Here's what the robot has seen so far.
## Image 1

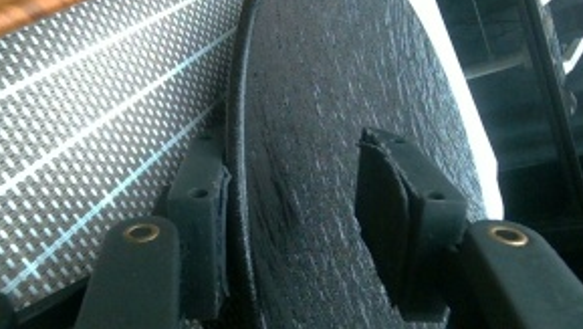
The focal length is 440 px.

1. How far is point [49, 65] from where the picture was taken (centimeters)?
7.7 cm
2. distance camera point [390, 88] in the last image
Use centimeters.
19.2 cm
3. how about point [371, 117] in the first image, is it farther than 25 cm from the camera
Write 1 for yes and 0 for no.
0
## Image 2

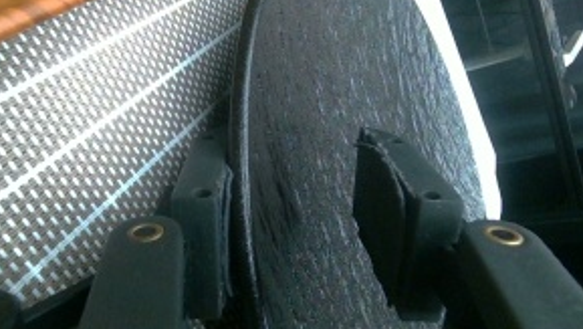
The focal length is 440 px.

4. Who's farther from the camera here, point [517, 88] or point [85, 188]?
point [517, 88]
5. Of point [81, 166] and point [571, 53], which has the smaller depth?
point [81, 166]
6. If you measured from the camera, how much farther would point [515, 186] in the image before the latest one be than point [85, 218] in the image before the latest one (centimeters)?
145.5 cm
